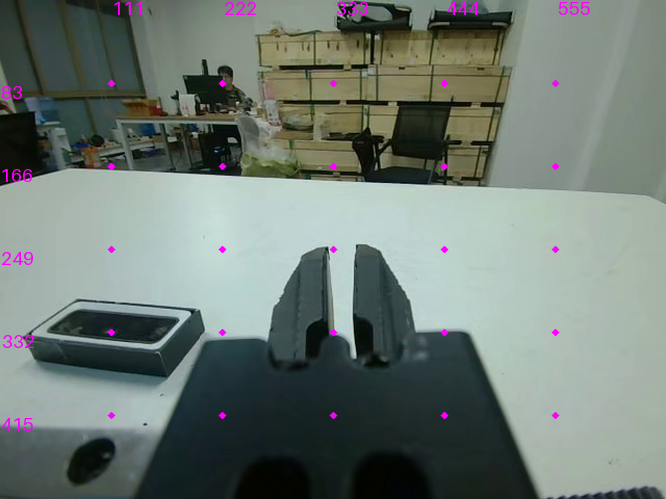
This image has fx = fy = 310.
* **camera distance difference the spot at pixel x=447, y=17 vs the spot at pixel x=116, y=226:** 185 cm
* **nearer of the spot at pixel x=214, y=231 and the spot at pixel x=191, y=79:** the spot at pixel x=214, y=231
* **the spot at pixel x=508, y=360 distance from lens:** 22 cm
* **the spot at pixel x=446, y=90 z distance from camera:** 248 cm
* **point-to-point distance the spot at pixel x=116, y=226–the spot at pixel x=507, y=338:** 52 cm
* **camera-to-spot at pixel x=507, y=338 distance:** 24 cm
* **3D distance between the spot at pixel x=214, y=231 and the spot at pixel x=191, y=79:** 396 cm
